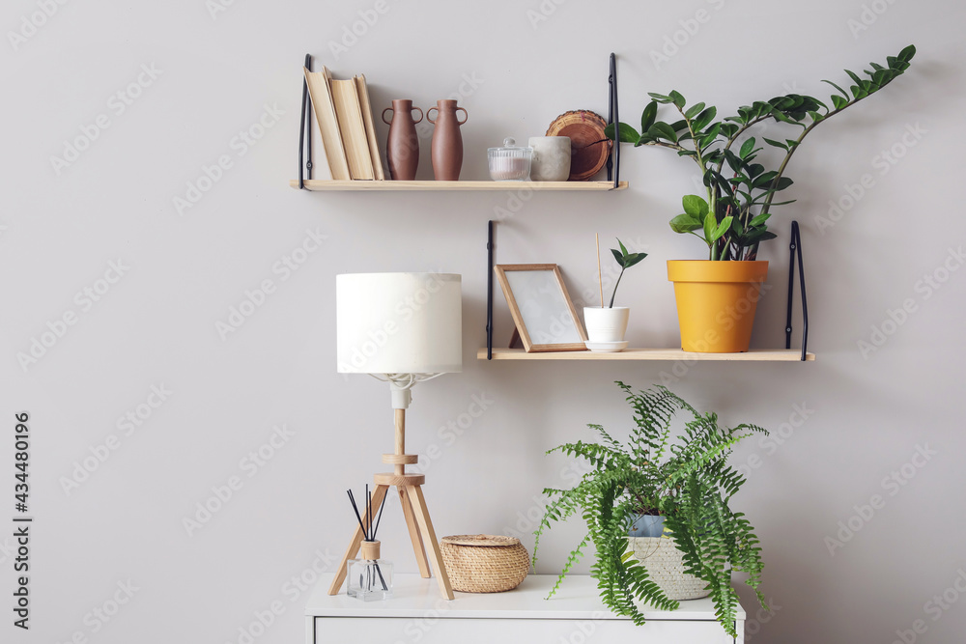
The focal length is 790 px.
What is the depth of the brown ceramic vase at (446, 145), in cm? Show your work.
Opposite edges: (446, 99), (446, 181)
Real span ≈ 20.9 cm
Span in pixels = 181 − 99 = 82 px
Distance from the camera = focal length × real span / span in pixels = 790 × 20.9 / 82 = 201.4 cm
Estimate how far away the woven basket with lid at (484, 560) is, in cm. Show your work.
Opposite edges: (443, 562), (529, 562)
Real span ≈ 21.0 cm
Span in pixels = 529 − 443 = 86 px
Distance from the camera = focal length × real span / span in pixels = 790 × 21.0 / 86 = 192.9 cm
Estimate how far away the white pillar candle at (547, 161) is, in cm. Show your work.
Opposite edges: (549, 136), (549, 181)
Real span ≈ 11.6 cm
Span in pixels = 181 − 136 = 45 px
Distance from the camera = focal length × real span / span in pixels = 790 × 11.6 / 45 = 203.6 cm
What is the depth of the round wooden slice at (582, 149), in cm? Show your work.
Opposite edges: (565, 111), (596, 174)
Real span ≈ 18.4 cm
Span in pixels = √((596 − 565)² + (174 − 111)²) = 70 px
Distance from the camera = focal length × real span / span in pixels = 790 × 18.4 / 70 = 207.7 cm
